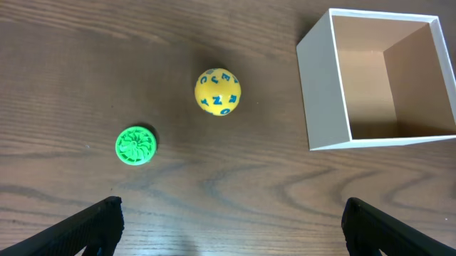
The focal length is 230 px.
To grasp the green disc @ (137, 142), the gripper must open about 5.2 cm.
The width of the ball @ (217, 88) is 6.2 cm.
